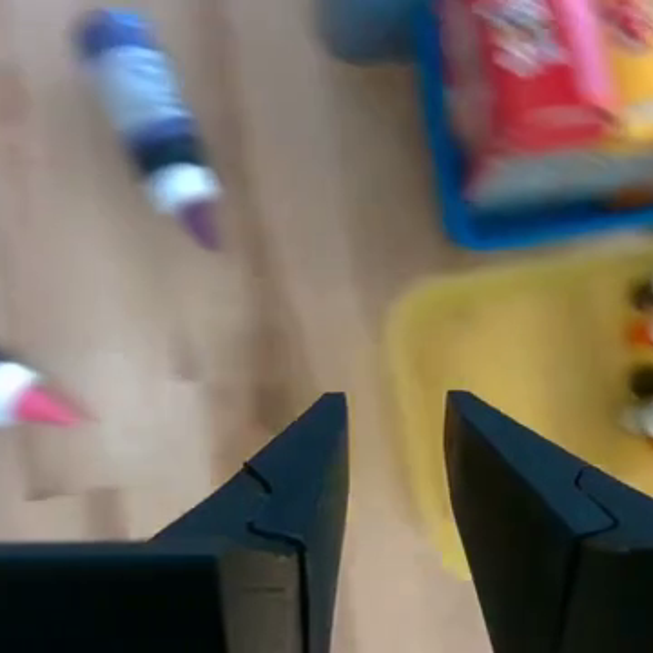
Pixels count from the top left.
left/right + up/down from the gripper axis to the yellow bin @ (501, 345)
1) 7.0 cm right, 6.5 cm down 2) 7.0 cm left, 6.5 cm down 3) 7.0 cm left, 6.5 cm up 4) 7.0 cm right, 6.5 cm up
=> 1)
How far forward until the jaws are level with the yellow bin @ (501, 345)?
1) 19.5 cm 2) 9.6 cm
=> 1)
